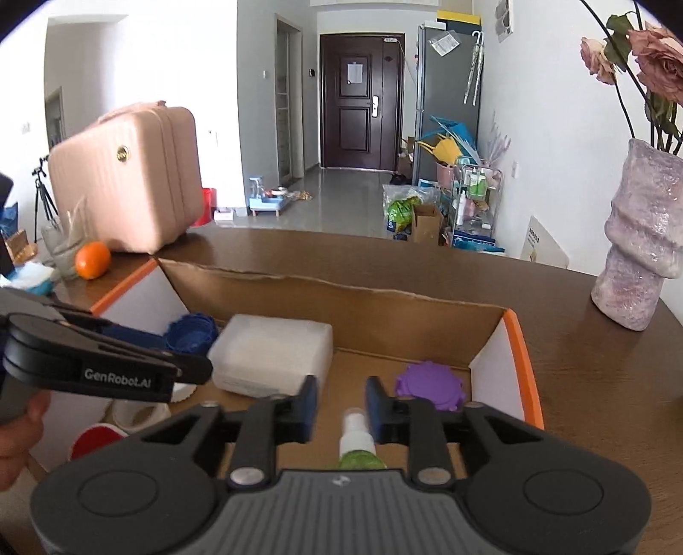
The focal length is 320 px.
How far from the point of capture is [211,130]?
7.411 ft

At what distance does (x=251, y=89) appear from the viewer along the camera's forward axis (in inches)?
88.66

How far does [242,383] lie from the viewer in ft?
0.721

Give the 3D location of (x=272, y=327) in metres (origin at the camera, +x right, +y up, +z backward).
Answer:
(-0.055, -0.015, -0.242)

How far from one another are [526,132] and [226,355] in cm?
165.1

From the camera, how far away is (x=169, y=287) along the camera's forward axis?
289mm

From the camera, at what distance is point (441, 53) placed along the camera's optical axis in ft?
6.315

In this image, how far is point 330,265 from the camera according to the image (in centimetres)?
40.9

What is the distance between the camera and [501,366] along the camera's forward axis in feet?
0.643

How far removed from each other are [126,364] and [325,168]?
15.501ft

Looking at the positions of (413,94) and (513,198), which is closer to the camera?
(513,198)

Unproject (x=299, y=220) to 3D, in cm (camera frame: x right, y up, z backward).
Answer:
(-37.1, 75.7, -265.7)

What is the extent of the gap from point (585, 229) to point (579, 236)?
0.039 meters

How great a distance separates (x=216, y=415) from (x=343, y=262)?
350 millimetres

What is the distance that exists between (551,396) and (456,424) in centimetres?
21.5

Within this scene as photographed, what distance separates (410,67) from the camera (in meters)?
3.279

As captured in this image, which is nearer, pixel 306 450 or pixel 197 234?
pixel 306 450

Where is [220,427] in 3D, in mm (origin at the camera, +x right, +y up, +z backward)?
(-35, -34, -81)

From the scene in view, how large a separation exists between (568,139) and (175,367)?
126.1cm

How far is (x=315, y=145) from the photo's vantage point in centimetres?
410.1

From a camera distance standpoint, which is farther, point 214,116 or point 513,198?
point 214,116

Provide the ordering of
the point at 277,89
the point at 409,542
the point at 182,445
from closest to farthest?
the point at 409,542 < the point at 182,445 < the point at 277,89

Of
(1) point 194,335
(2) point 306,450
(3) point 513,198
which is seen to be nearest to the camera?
(2) point 306,450
